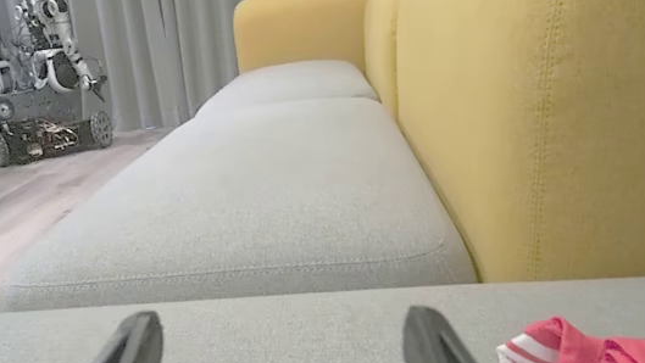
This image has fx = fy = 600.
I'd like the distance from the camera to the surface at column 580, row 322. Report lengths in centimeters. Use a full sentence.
Looking through the camera, the surface at column 580, row 322 is about 38.6 cm away.
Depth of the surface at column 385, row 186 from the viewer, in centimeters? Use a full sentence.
The surface at column 385, row 186 sits 80.4 cm from the camera.
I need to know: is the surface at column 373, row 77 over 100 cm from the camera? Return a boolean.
True
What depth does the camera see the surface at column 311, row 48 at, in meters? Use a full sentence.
The distance from the camera to the surface at column 311, row 48 is 2.889 m.
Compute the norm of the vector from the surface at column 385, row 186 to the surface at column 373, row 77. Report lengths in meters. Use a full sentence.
The distance separating the surface at column 385, row 186 and the surface at column 373, row 77 is roughly 1.442 m.
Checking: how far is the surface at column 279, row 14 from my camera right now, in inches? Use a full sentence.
From the lens, the surface at column 279, row 14 is about 113.5 in away.
